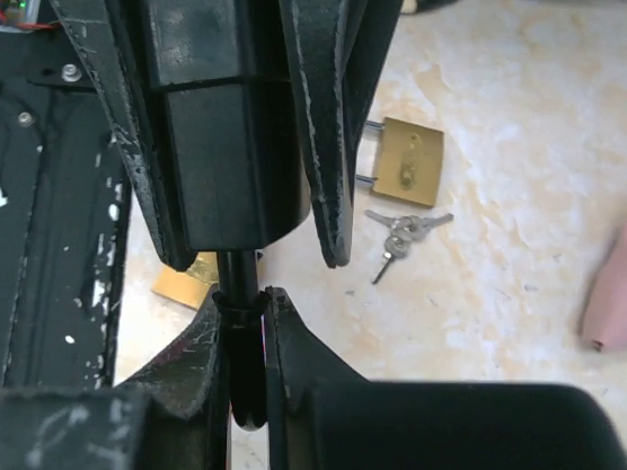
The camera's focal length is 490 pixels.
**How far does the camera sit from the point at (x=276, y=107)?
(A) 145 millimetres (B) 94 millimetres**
B

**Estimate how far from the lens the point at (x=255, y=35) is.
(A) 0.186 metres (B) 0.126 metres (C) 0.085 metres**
C

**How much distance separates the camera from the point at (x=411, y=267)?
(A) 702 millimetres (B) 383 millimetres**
B

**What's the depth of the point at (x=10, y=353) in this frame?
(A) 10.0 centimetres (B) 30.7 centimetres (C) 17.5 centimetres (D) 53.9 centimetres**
B

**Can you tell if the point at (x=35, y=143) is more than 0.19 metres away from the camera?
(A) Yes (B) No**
A

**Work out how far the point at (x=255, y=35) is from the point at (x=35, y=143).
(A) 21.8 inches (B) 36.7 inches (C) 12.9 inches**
C

